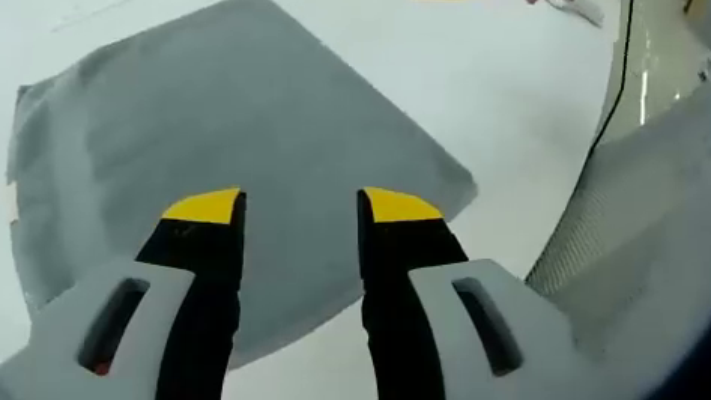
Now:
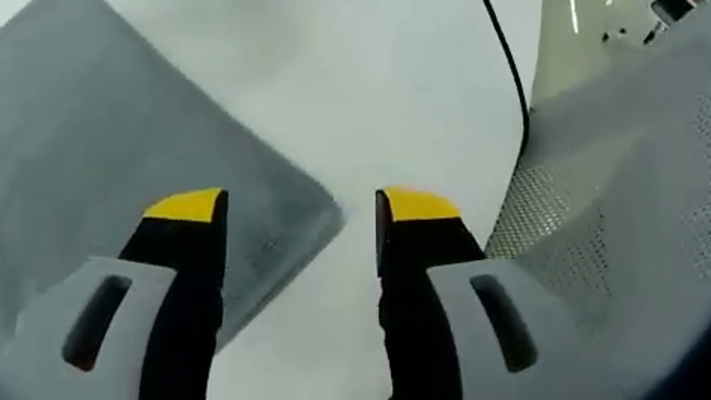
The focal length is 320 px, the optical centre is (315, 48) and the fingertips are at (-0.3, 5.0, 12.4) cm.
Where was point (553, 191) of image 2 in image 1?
[602, 220]
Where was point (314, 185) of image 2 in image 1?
[459, 167]
